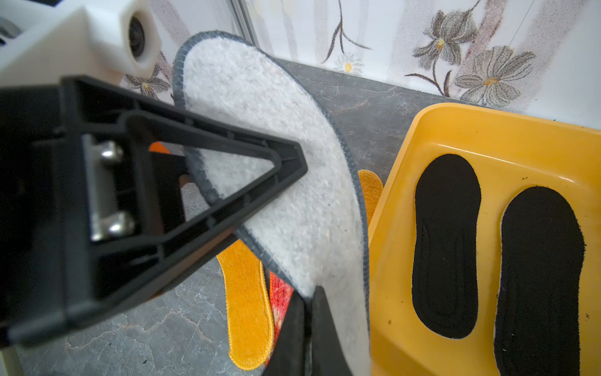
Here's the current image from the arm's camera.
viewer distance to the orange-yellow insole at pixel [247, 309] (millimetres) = 274
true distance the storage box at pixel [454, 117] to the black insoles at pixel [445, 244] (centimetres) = 17
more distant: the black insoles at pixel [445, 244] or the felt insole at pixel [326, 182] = black insoles
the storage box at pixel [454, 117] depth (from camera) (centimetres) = 31
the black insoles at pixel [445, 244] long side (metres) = 0.23
